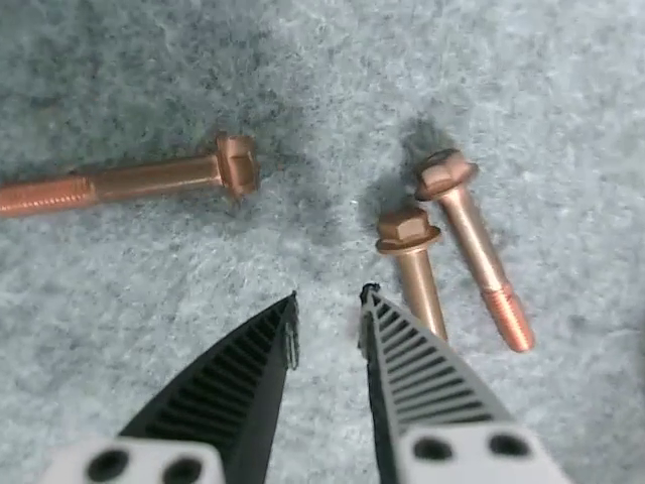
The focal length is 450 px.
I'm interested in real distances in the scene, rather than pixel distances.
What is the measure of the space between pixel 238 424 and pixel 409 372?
3.5cm

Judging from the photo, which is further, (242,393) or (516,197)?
(516,197)

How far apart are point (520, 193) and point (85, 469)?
0.144 meters

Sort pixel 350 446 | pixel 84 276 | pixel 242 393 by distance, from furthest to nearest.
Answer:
1. pixel 350 446
2. pixel 84 276
3. pixel 242 393

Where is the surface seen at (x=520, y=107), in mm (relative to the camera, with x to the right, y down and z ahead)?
(66, -44, 152)

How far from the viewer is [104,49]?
0.429 ft

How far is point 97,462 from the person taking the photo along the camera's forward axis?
73 mm

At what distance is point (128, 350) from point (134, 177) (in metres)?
0.055

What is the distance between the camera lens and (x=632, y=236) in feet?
0.539

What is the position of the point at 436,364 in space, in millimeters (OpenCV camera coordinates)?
(24, 26, 94)

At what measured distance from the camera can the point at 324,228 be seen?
147 mm

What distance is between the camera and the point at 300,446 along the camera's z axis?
0.513 feet

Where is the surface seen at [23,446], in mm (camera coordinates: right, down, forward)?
(-94, 65, 143)

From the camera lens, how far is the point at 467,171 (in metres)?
0.136

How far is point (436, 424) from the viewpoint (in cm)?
8.2

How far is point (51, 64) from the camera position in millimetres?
129

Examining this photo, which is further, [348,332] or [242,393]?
[348,332]

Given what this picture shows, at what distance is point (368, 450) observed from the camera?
160 mm

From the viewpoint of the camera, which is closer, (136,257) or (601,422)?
(136,257)

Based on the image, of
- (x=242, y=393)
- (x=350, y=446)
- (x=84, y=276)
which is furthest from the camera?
(x=350, y=446)

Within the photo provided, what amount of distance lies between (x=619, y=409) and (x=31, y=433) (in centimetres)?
20.7

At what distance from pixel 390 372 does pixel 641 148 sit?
0.133 m

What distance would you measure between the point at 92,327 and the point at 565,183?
163 mm
